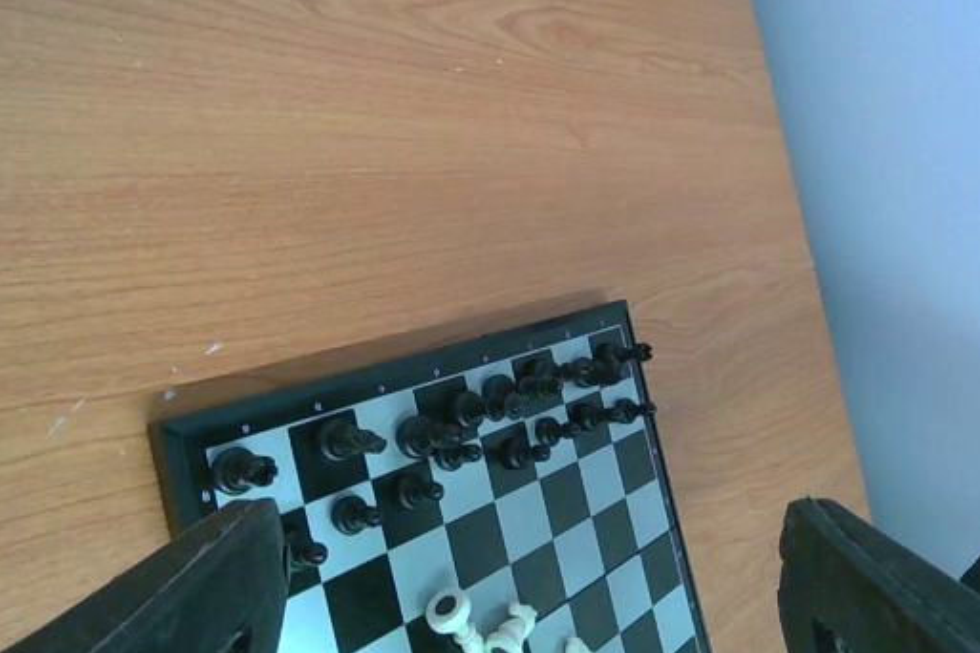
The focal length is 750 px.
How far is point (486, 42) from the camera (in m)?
0.45
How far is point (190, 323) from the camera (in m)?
0.30
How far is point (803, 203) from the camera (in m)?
0.78
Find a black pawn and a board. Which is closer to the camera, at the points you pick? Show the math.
Black pawn: pixel (239, 470), depth ≈ 27.4 cm
Board: pixel (575, 537), depth ≈ 39.6 cm
Compare the depths: 27.4 < 39.6
Closer to the camera: black pawn
